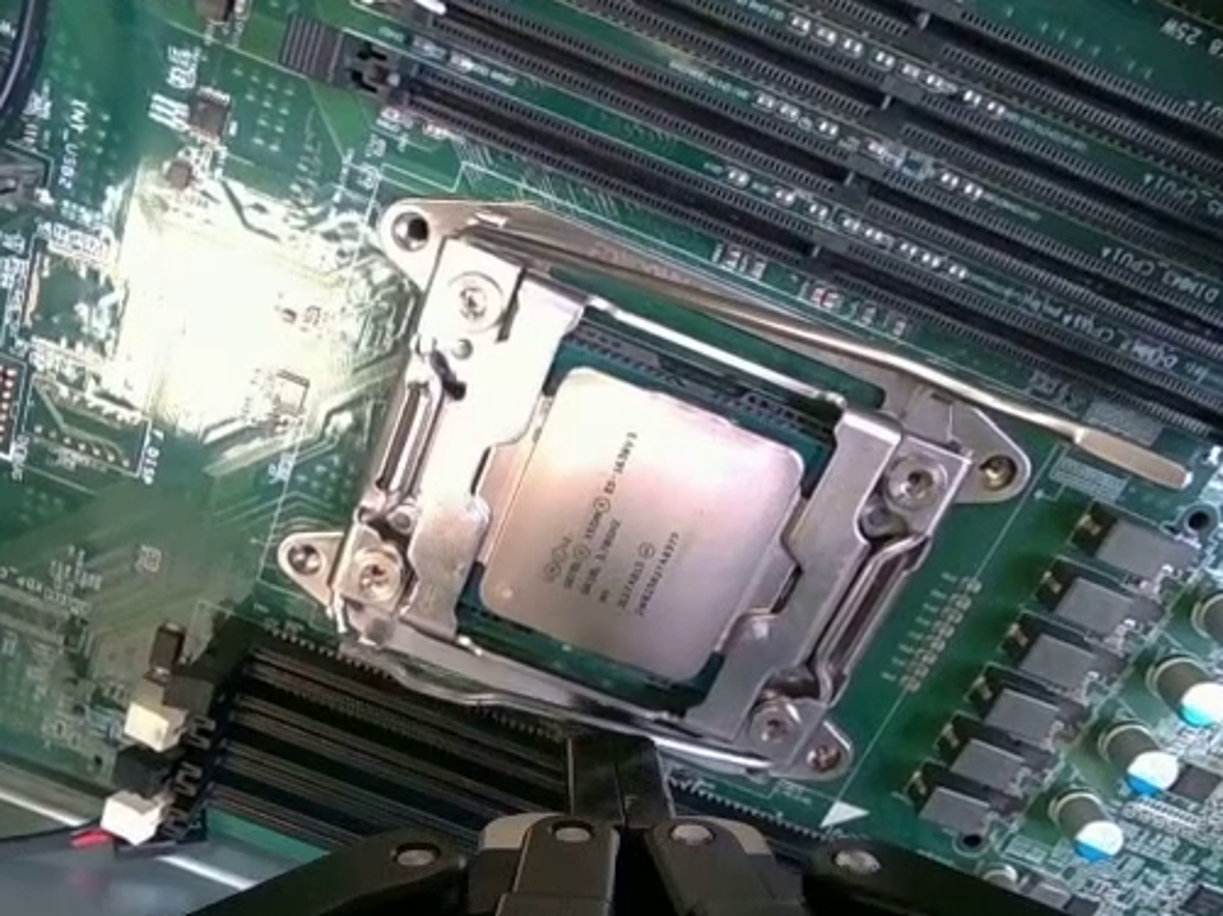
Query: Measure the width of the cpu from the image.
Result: 3.9 centimetres
